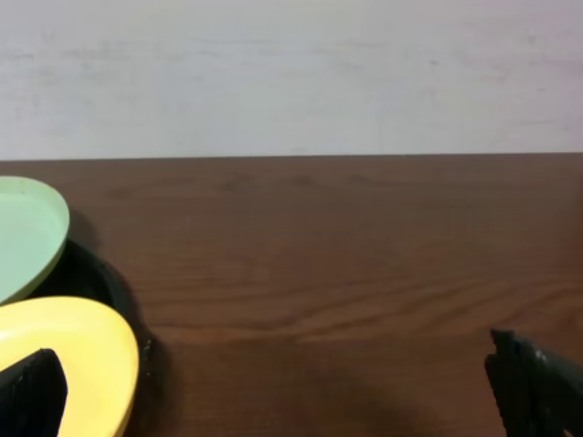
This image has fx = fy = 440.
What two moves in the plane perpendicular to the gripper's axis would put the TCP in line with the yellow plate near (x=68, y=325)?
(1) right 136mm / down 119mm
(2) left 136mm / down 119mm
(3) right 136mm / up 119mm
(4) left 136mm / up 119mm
2
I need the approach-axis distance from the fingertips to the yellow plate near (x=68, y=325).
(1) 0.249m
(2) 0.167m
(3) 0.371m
2
